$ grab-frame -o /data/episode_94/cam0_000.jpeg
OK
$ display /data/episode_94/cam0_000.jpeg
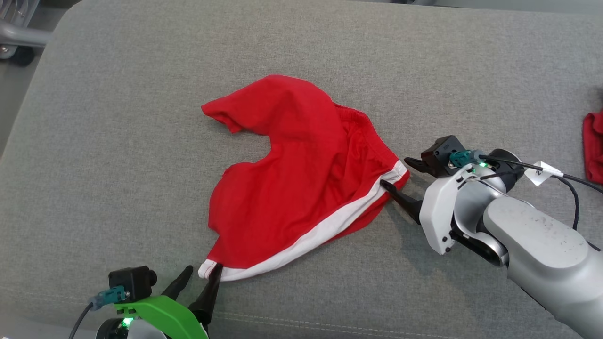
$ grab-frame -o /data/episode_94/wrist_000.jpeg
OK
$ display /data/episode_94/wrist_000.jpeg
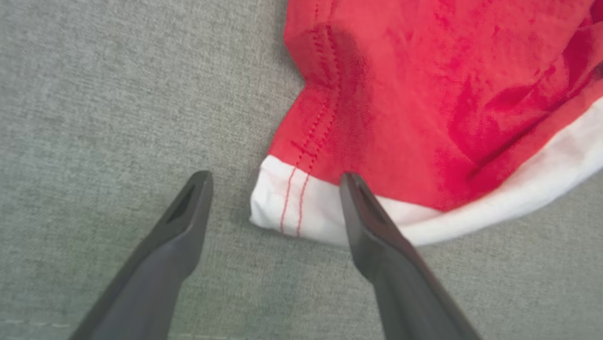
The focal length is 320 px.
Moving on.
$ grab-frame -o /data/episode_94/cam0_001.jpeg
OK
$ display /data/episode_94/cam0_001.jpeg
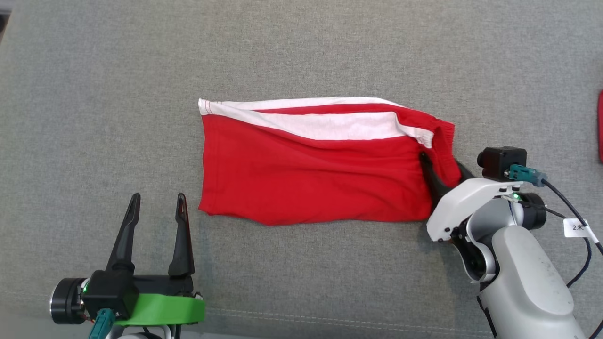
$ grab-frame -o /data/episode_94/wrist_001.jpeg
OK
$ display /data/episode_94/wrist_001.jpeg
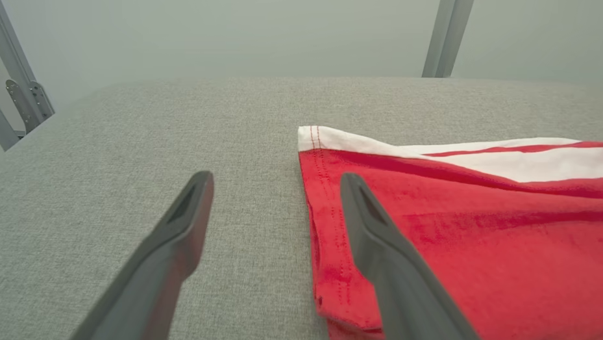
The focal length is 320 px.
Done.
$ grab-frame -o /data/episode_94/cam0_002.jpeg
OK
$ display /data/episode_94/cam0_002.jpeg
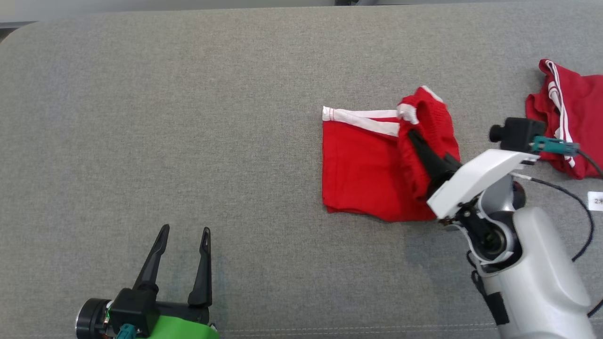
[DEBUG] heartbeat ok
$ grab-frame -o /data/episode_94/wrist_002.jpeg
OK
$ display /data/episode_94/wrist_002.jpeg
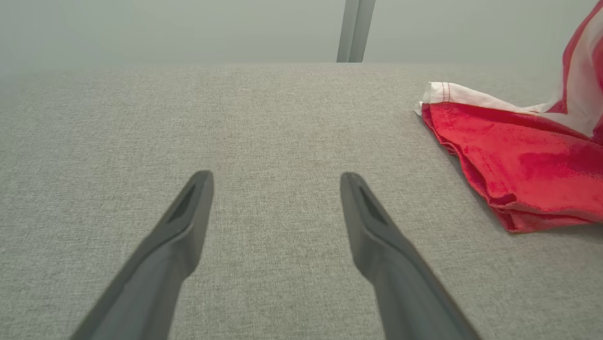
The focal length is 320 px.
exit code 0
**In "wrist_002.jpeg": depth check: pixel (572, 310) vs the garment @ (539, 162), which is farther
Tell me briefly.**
Probably the garment @ (539, 162).

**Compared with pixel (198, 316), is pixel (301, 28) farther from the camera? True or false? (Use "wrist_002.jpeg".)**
True

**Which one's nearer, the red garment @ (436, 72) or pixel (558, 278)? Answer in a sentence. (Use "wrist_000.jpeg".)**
It's the red garment @ (436, 72).

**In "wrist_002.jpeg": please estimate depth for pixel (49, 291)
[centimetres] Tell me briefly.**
15.7cm.

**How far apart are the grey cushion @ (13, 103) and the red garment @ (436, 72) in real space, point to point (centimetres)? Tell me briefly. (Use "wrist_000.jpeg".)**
About 16.6cm, straight-line.

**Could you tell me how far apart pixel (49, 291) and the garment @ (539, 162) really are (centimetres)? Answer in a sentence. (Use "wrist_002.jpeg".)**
I get 33.9cm.

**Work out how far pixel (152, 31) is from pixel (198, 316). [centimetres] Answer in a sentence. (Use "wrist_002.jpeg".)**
That's roughly 66.3cm.

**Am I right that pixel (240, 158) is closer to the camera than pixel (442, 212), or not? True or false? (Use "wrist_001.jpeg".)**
False

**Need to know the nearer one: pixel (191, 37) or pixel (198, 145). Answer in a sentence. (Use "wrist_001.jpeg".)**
I'd say pixel (198, 145).

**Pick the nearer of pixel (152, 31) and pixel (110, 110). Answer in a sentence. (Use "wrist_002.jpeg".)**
Pixel (110, 110) is the nearer one.

